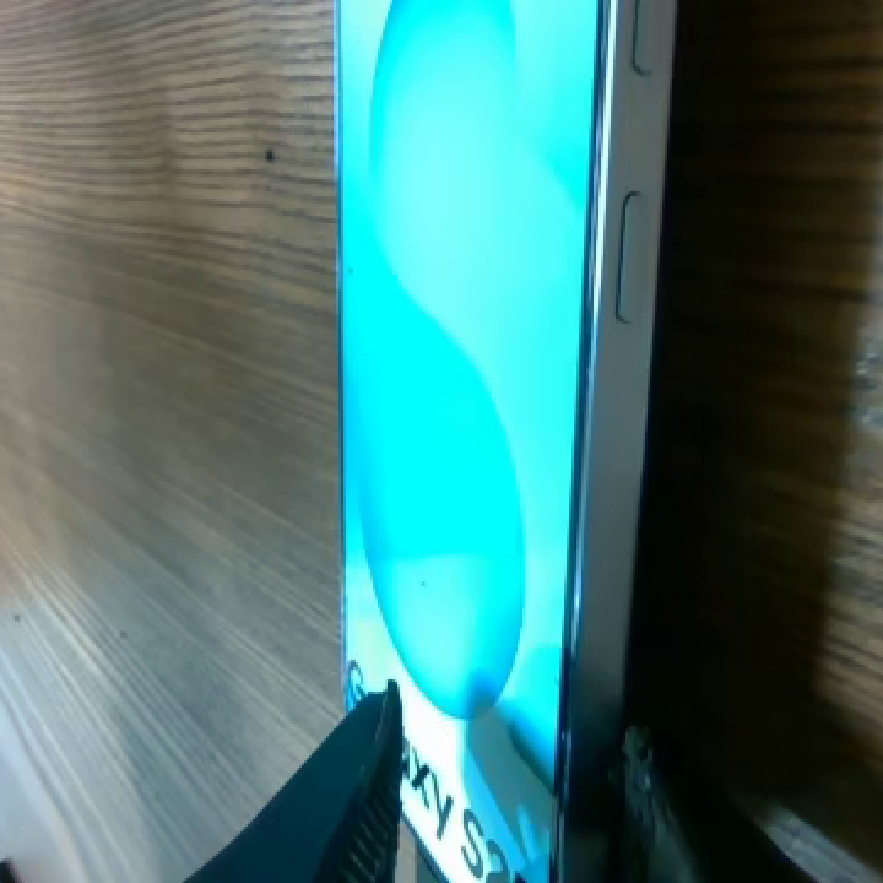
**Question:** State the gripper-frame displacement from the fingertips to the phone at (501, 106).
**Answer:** Left 0.001 m, then up 0.068 m, then forward 0.016 m.

